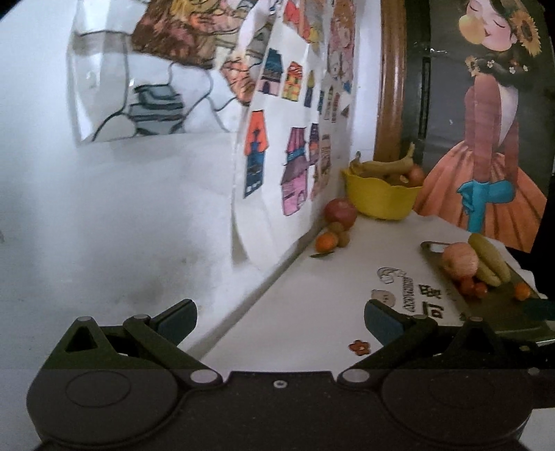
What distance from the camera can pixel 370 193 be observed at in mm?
562

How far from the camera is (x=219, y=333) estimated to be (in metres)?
0.243

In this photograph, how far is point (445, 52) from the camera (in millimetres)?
632

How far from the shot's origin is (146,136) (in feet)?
0.410

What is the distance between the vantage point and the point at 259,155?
248mm

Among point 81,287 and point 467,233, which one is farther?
point 467,233

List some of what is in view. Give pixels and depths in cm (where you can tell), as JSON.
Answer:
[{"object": "dress", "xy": [486, 156], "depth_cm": 71.2}, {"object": "pink apple", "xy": [459, 260], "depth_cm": 33.1}, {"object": "red apple", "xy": [340, 212], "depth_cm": 50.6}, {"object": "dark tray", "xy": [517, 318]}, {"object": "yellow bowl", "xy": [381, 197], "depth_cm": 55.5}]

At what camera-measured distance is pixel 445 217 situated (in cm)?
87.2

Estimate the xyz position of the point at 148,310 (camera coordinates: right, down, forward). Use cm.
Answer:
(-9.0, 4.9, 15.7)

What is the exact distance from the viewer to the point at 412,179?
56.8 cm

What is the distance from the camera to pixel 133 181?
126 mm

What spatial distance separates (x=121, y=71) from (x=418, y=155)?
3.270 ft

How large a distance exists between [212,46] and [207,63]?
0.050 feet

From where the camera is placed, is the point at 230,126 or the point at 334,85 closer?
the point at 230,126

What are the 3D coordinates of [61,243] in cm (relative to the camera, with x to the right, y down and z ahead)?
(-10.3, 0.2, 9.1)

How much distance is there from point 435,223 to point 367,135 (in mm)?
326

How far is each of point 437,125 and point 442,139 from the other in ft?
0.193

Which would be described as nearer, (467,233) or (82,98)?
(82,98)
